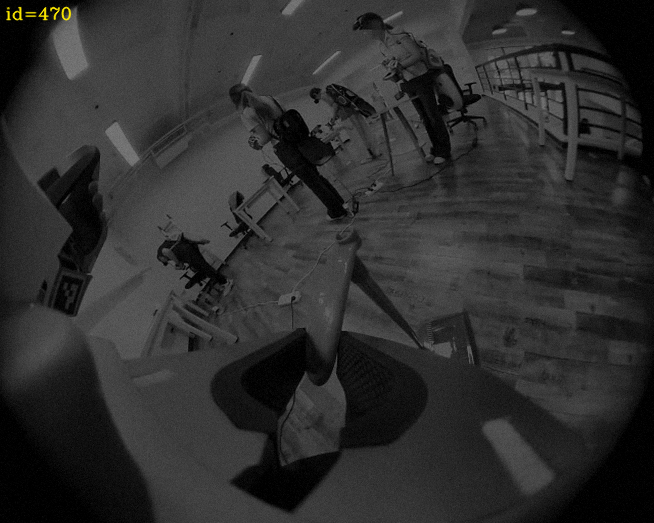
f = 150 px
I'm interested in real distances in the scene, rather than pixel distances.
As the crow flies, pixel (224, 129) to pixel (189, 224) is two hundred seventy-three centimetres.
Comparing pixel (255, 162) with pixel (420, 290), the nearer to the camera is pixel (420, 290).
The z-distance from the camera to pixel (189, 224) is two hundred ninety-six centimetres.
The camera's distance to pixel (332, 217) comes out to one hundred sixty-five centimetres.
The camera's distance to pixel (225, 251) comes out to three hundred fifty-eight centimetres.
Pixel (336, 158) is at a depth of four hundred six centimetres.
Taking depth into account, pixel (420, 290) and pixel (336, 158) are four hundred fifty-four centimetres apart.
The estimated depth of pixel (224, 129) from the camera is three hundred one centimetres.
